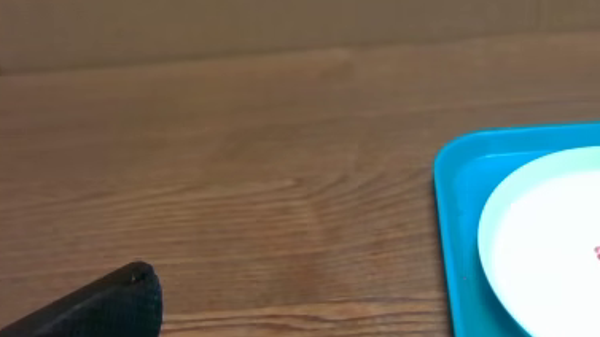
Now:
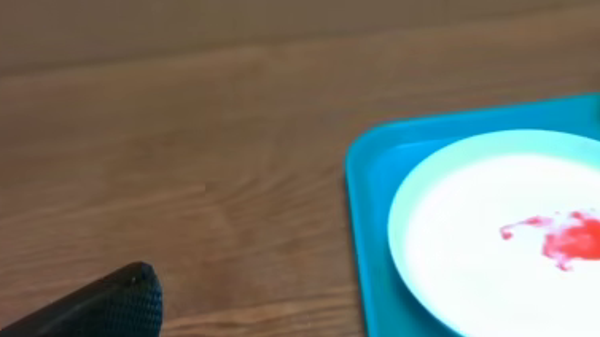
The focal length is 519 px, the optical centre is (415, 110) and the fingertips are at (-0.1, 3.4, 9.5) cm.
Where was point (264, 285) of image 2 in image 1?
[350, 283]
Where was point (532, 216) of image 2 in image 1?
out of view
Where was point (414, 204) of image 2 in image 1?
[503, 215]
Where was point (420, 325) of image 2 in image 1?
out of view
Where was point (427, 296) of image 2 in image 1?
[515, 311]
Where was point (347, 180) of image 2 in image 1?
[435, 185]
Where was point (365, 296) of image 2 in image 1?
[452, 303]
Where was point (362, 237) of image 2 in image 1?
[449, 244]
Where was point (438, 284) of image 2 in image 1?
[526, 300]
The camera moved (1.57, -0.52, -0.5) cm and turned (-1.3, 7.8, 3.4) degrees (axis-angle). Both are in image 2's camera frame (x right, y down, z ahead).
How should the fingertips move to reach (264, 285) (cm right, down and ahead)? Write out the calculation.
Match in image 1: (350, 283)
Lens distortion: small
Without the rotation = (350, 283) rotated by (1.3, -7.8, -3.4) degrees = (288, 280)
Shift in x = 288 − 264 = 24 px
Pixels from centre = 288 − 415 = -127 px
Depth = (focal length × move right − pixels from centre × move ahead) / shift = (519 × 1.57 − (-127) × (-0.5)) / 24 = (814.83 − 63.5) / 24 = 751.33 / 24 = 31.3 cm
Right of the camera = (x − centre x) × depth / focal length = (264 − 415) × 31.3 / 519 = -9.1 cm
Down from the camera = (y − centre y) × depth / focal length = (285 − 110) × 31.3 / 519 = 10.6 cm
Offset = (right, down, depth) − fingertips = (-9.1, 10.6, 31.3) − (-0.1, 3.4, 9.5) = (-9.0, 7.2, 21.8) cm
Would the fingertips close on that exact spot? no
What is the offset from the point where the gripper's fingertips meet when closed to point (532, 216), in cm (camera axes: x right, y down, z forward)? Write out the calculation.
Match in image 1: out of view, so can't triangulate
Depth ≈ 33.4 cm
Right of the camera = (x − centre x) × depth / focal length = (532 − 415) × 33.4 / 519 = 7.5 cm
Down from the camera = (y − centre y) × depth / focal length = (216 − 110) × 33.4 / 519 = 6.8 cm
Offset = (right, down, depth) − fingertips = (7.5, 6.8, 33.4) − (-0.1, 3.4, 9.5) = (7.6, 3.4, 23.9) cm
Would the fingertips close on that exact spot? no
